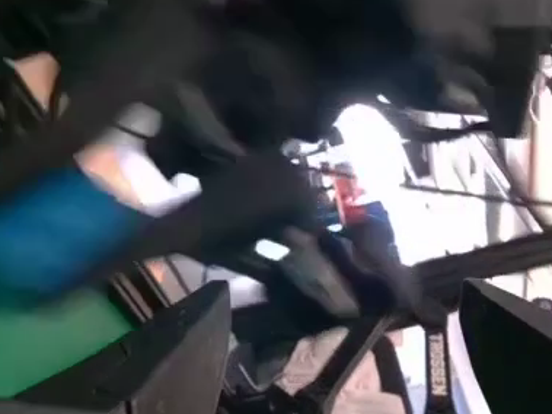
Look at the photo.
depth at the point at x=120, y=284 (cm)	49.9
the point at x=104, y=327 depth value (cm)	47.4
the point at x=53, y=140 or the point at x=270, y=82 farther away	point at x=270, y=82
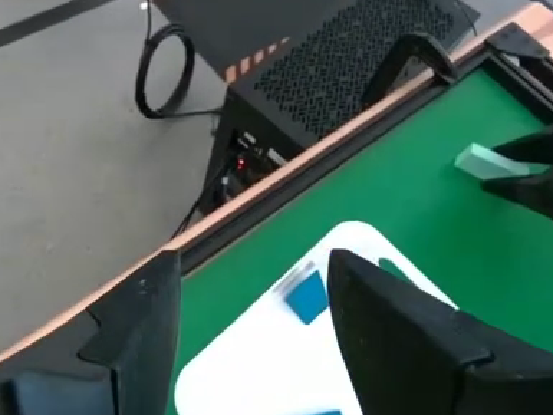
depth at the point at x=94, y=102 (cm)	139.4
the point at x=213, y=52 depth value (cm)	156.0
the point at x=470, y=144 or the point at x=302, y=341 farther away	point at x=470, y=144
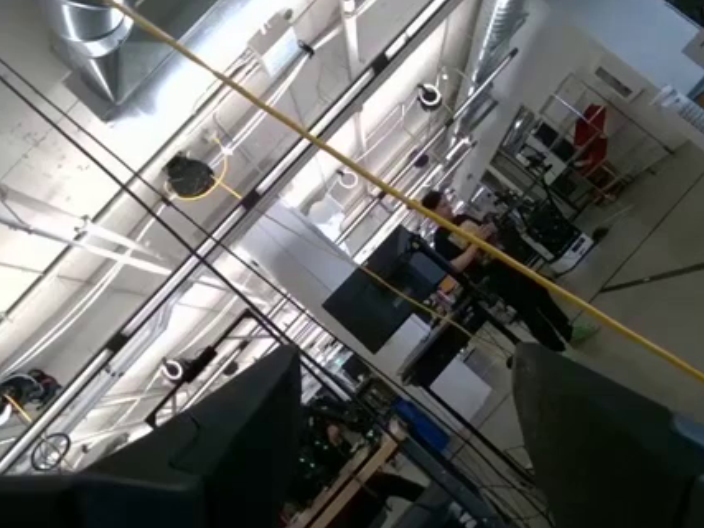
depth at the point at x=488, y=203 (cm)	521.5
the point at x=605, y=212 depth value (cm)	529.3
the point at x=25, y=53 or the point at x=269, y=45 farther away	point at x=269, y=45
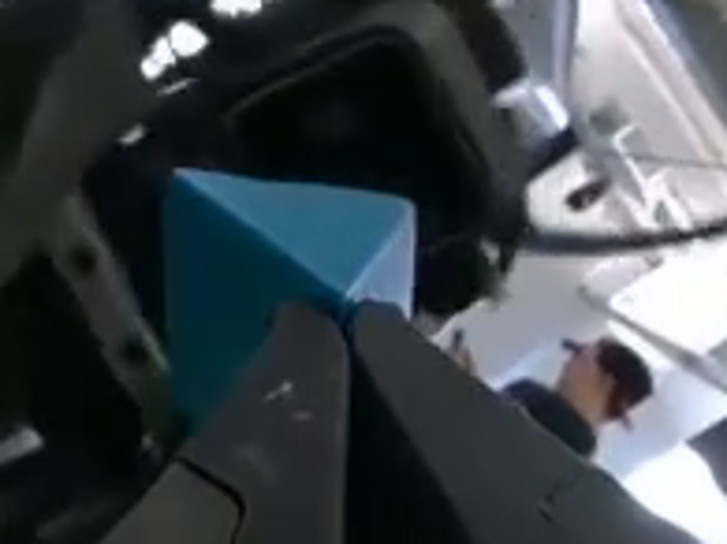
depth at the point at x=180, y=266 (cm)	13.0
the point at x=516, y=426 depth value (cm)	8.2
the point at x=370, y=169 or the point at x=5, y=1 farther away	point at x=370, y=169
